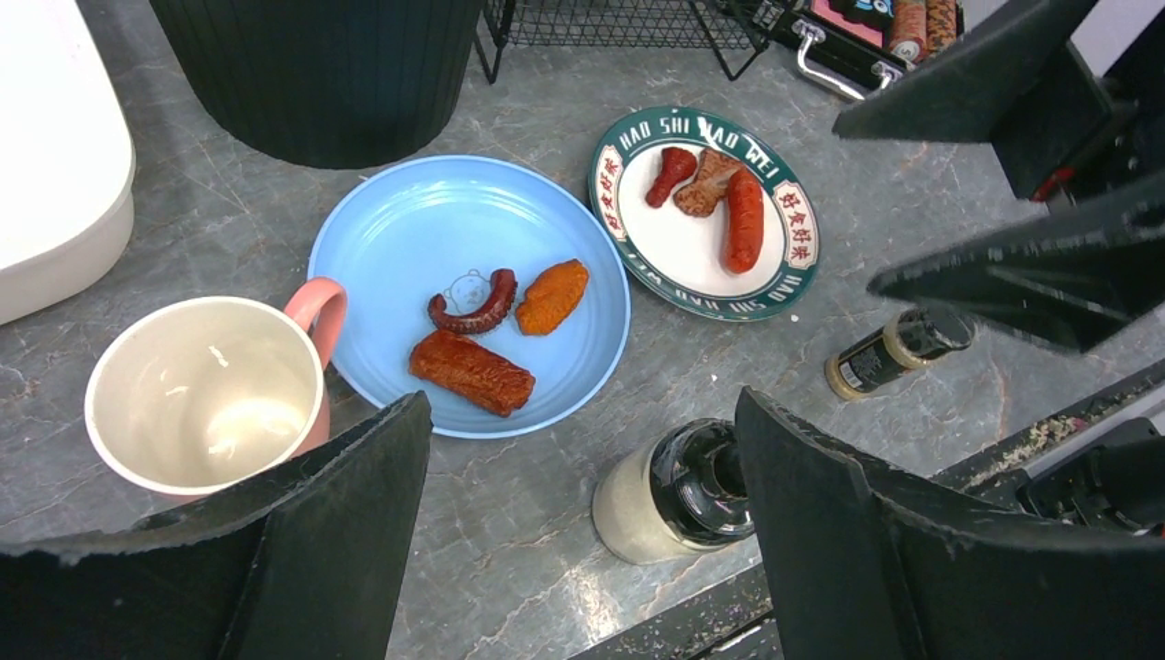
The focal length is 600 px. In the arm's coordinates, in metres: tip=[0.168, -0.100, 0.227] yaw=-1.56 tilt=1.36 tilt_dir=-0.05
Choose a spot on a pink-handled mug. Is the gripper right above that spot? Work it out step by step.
Pink-handled mug: at (208, 392)
Where the gripper would land: (476, 532)
Offset right in the image ~ -0.139 m
Offset up in the image ~ 0.054 m
Image right, in the arm's axes = (cos(yaw), sin(yaw)) = (cos(-1.56), sin(-1.56)) = (0.011, -1.000)
Image up, in the arm's axes = (-sin(yaw), cos(yaw)) = (1.000, 0.011)
Move = offset right * image right + offset up * image up = -0.139 * (0.011, -1.000) + 0.054 * (1.000, 0.011) = (0.052, 0.140) m
Goal = tip + move = (0.168, -0.100) + (0.052, 0.140) = (0.220, 0.040) m
Length of the move = sqrt(0.052**2 + 0.140**2) = 0.149 m
Lined up (within 0.02 m)? 0.149 >= 0.02, so no
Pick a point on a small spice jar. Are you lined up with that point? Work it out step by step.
Small spice jar: at (923, 333)
Where the gripper would land: (476, 532)
Offset right in the image ~ 0.261 m
Offset up in the image ~ 0.117 m
Image right, in the arm's axes = (cos(yaw), sin(yaw)) = (cos(-1.56), sin(-1.56)) = (0.011, -1.000)
Image up, in the arm's axes = (-sin(yaw), cos(yaw)) = (1.000, 0.011)
Move = offset right * image right + offset up * image up = 0.261 * (0.011, -1.000) + 0.117 * (1.000, 0.011) = (0.120, -0.260) m
Goal = tip + move = (0.168, -0.100) + (0.120, -0.260) = (0.288, -0.360) m
Length of the move = sqrt(0.120**2 + (-0.260)**2) = 0.286 m
Lined up (within 0.02 m)? 0.286 >= 0.02, so no
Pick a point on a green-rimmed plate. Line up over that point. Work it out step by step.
Green-rimmed plate: at (665, 239)
Where the gripper would land: (476, 532)
Offset right in the image ~ 0.126 m
Offset up in the image ~ 0.221 m
Image right, in the arm's axes = (cos(yaw), sin(yaw)) = (cos(-1.56), sin(-1.56)) = (0.011, -1.000)
Image up, in the arm's axes = (-sin(yaw), cos(yaw)) = (1.000, 0.011)
Move = offset right * image right + offset up * image up = 0.126 * (0.011, -1.000) + 0.221 * (1.000, 0.011) = (0.222, -0.124) m
Goal = tip + move = (0.168, -0.100) + (0.222, -0.124) = (0.390, -0.224) m
Length of the move = sqrt(0.222**2 + (-0.124)**2) = 0.254 m
Lined up already (within 0.02 m)? 0.254 >= 0.02, so no
